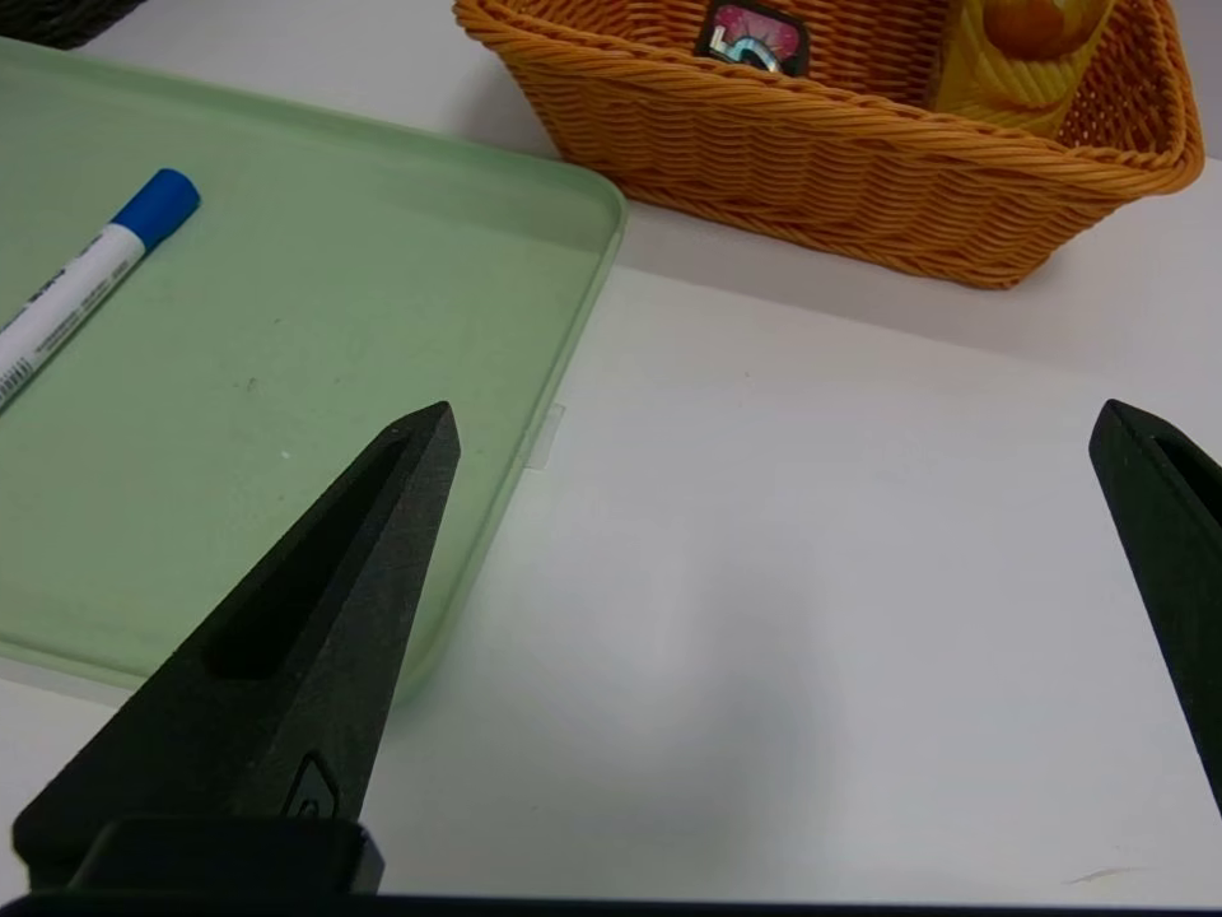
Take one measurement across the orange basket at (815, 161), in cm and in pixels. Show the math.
Actual size: about 26.1 cm
Edges: (555, 143), (1200, 143)
Size in pixels = 1200 - 555 = 645 px
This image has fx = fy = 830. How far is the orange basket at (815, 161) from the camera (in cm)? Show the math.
Depth = focal length * actual size / size in pixels = 830 * 26.1 / 645 = 33.6 cm
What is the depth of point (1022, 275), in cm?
37.3
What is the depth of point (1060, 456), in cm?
32.4
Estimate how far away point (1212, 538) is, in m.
0.085
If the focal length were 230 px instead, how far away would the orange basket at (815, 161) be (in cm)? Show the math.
Depth = focal length * actual size / size in pixels = 230 * 26.1 / 645 = 9.3 cm
